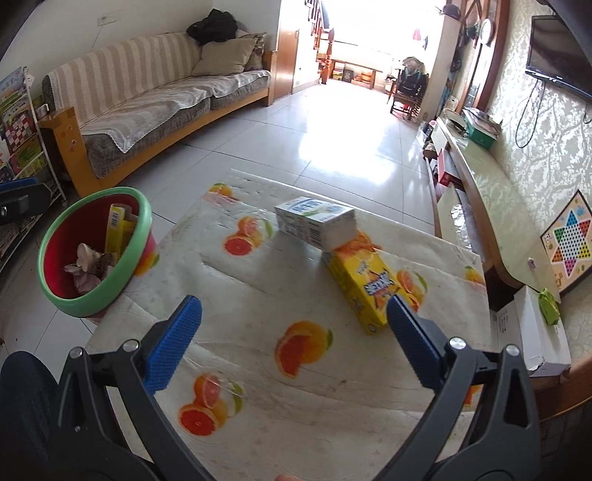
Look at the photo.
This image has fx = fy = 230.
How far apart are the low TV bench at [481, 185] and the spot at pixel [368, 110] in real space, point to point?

2136 mm

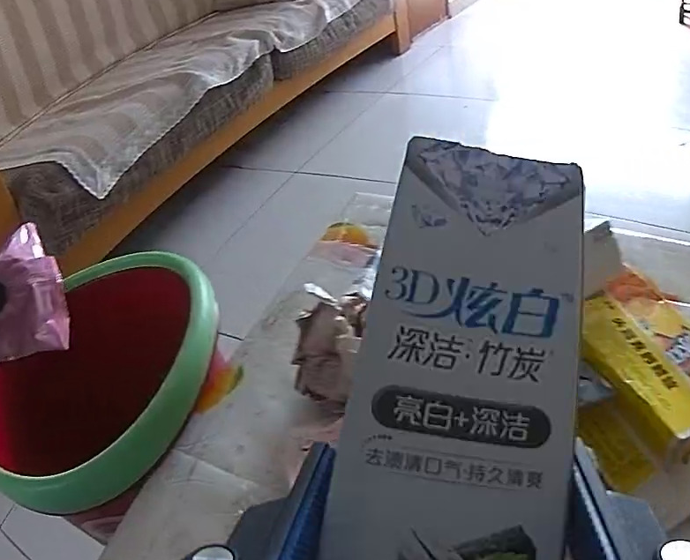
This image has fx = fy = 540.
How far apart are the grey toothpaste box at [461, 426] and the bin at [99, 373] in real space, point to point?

511 mm

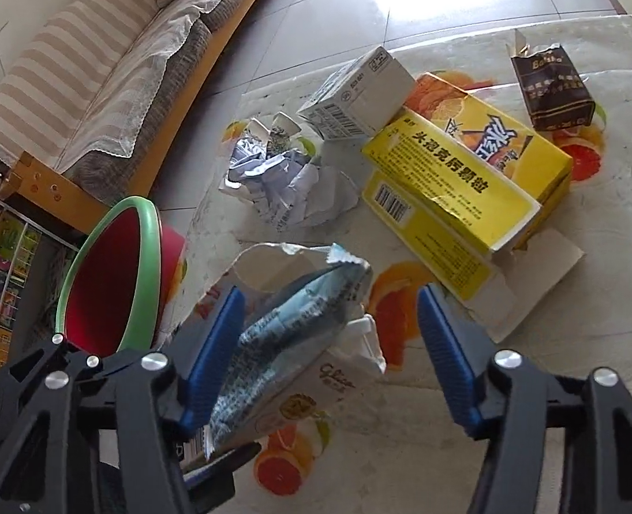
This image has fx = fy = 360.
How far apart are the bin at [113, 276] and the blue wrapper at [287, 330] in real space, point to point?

477 mm

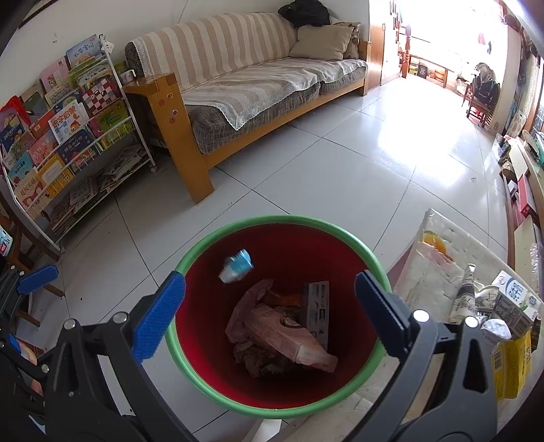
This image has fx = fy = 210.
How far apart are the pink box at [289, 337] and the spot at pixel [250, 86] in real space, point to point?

1009 mm

